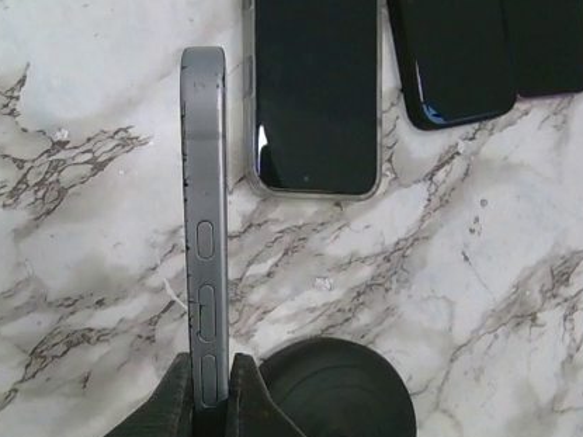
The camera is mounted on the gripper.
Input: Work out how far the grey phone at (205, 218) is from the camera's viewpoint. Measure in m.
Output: 0.100 m.
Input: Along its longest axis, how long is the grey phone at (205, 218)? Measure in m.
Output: 0.067 m.
